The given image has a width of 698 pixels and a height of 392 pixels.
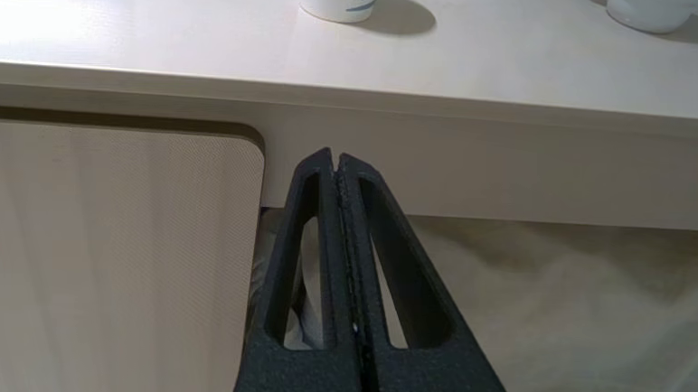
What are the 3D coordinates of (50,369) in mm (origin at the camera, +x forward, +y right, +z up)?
(493, -262, -153)

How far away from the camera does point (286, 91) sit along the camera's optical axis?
34.5cm

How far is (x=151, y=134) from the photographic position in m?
0.344

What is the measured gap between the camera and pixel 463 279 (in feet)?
2.297

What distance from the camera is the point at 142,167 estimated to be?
359mm

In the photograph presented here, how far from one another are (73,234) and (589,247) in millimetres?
563

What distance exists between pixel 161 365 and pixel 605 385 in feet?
1.821

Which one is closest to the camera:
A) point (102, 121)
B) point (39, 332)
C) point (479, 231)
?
point (102, 121)

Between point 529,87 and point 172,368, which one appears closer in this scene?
point 529,87

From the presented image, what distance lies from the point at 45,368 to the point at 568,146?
0.457 m

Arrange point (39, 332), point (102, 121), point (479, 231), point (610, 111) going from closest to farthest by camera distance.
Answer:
point (102, 121) < point (610, 111) < point (39, 332) < point (479, 231)

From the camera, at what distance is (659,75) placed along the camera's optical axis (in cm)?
44.1

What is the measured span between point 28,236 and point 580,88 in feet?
1.260

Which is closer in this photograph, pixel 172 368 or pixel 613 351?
pixel 172 368

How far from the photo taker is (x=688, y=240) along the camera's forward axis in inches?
29.98

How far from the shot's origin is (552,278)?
27.68 inches

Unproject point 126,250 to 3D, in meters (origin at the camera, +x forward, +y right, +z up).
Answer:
(0.406, -0.158, -0.039)

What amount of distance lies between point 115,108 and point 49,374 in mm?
293

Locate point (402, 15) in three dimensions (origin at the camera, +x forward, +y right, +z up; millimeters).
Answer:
(441, 39, 133)

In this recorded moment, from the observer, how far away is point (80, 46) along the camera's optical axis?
0.333 meters

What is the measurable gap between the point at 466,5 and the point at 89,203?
0.321 metres

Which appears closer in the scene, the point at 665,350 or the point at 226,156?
the point at 226,156

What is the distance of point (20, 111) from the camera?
32.8cm
